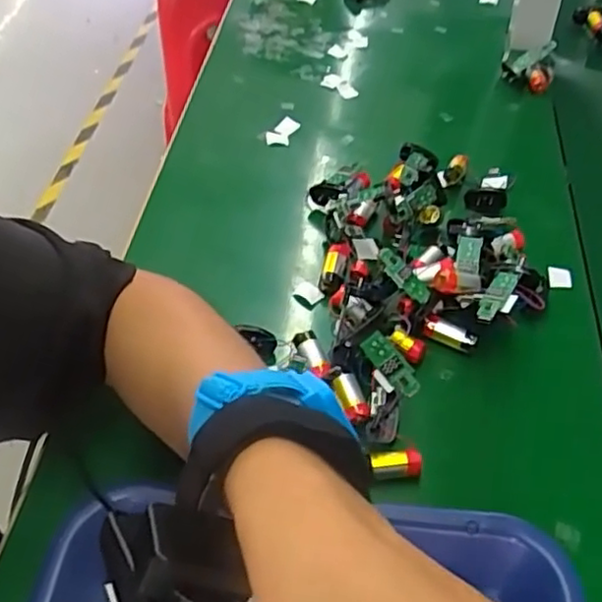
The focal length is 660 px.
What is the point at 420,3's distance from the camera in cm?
75.3

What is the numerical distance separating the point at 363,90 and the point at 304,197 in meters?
0.171

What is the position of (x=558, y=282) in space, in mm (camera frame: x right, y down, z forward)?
(194, -14, 485)

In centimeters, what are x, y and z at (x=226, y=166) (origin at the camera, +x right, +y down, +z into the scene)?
(-6.2, -11.3, 55.9)

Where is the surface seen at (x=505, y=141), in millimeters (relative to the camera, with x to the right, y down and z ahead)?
(190, -149, 598)

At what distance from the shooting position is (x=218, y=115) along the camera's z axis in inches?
23.64

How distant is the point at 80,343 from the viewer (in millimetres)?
327

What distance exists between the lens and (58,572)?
1.003ft

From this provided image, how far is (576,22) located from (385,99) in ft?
0.902

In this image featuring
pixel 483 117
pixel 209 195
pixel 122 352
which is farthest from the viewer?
pixel 483 117

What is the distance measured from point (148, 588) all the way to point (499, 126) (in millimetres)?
540

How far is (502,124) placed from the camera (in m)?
0.618

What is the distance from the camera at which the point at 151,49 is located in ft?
6.581

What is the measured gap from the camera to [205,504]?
207 mm

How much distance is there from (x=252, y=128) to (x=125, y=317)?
1.031 ft

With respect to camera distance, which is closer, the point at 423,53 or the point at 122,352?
the point at 122,352

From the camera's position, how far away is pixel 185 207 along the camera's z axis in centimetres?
51.8

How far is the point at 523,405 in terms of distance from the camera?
0.450 m

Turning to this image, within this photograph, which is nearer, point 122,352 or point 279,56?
point 122,352

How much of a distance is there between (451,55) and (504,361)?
0.389 metres

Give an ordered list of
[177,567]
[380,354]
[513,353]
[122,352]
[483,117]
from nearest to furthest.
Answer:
1. [177,567]
2. [122,352]
3. [380,354]
4. [513,353]
5. [483,117]

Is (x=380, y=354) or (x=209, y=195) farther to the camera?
(x=209, y=195)

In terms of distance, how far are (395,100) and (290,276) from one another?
25.9 centimetres
